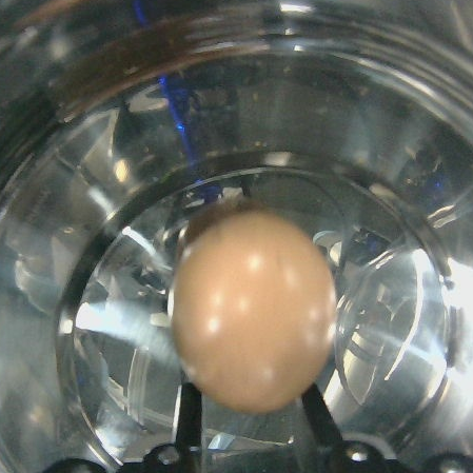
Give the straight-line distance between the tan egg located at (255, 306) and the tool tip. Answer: 3.8 cm.
